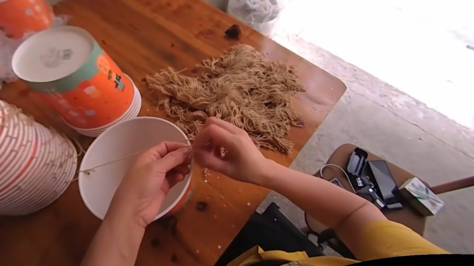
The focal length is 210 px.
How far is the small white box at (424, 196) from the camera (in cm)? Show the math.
Endpoints: (404, 182), (437, 213)
True span ~ 15.3 cm
Apparent span = sqrt((437 - 404)**2 + (213 - 182)**2) = 45 px
Depth = focal length * true span / apparent span = 210 * 15.3 / 45 = 71.4 cm
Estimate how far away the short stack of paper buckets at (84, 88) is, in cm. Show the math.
Endpoints: (33, 35), (120, 121)
True span ~ 25.2 cm
Apparent span = sqrt((120 - 33)**2 + (121 - 35)**2) = 122 px
Depth = focal length * true span / apparent span = 210 * 25.2 / 122 = 43.4 cm
